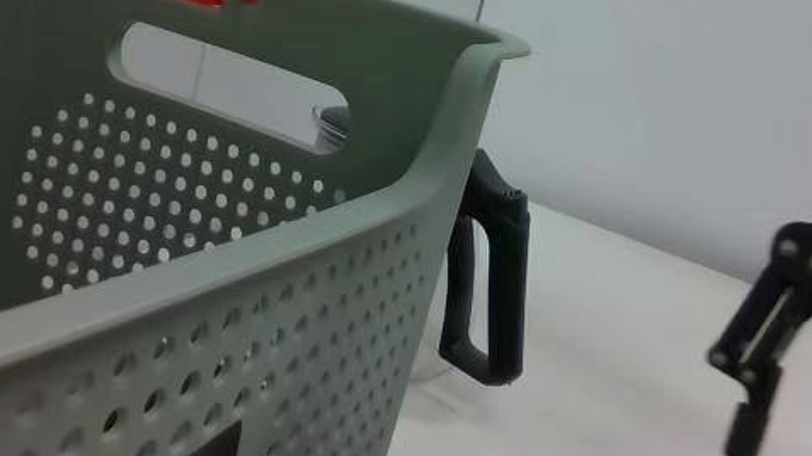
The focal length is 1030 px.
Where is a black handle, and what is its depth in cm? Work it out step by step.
Location: (491, 203)
Edge pixels: (479, 381), (492, 165)
Size in the image = √((492 - 479)² + (381 - 165)²) = 216 px
Actual size ≈ 10.3 cm
Distance from the camera = focal length · actual size / size in the image = 1030 · 10.3 / 216 = 49.1 cm
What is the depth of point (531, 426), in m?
0.51
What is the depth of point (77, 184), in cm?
42.9
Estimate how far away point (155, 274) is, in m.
0.17
